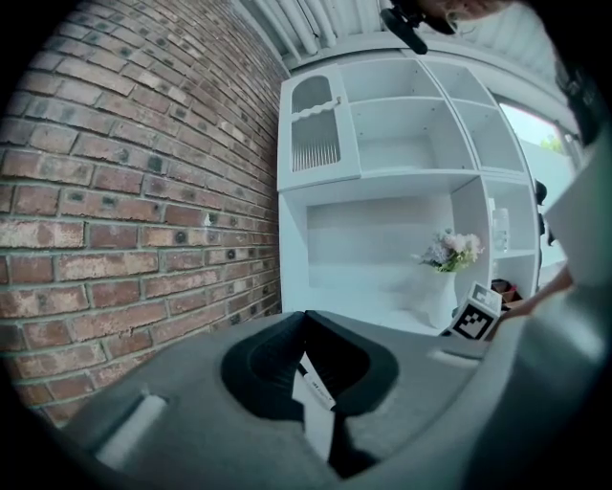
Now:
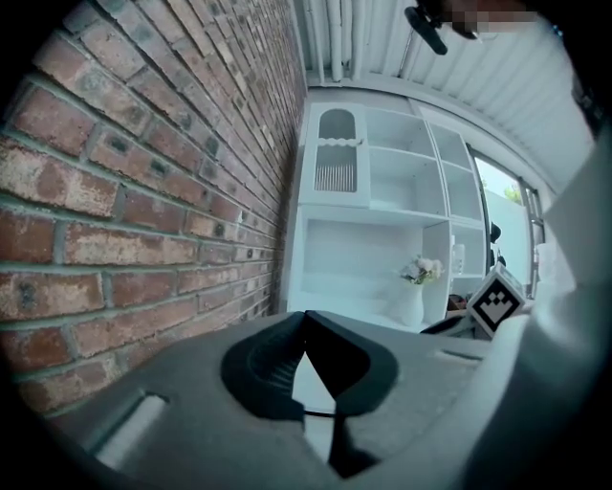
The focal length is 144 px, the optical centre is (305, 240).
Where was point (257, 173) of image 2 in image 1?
[224, 172]
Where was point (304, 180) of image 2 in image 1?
[281, 164]
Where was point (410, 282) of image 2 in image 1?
[437, 270]
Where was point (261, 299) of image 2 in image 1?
[260, 298]
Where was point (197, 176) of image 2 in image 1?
[145, 195]
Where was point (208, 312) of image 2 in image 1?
[184, 314]
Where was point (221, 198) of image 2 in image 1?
[176, 207]
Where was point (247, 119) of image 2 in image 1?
[194, 124]
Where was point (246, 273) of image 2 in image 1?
[229, 274]
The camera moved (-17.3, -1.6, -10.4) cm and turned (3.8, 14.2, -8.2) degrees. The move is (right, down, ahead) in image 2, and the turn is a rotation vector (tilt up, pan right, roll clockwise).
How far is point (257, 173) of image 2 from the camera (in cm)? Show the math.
Same point in image 1: (224, 172)
Lens distortion: too large to triangulate
Depth by eye ≈ 47.7 cm
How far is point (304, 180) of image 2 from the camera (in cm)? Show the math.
Same point in image 1: (281, 164)
Lens distortion: too large to triangulate
Depth by eye ≈ 60.0 cm
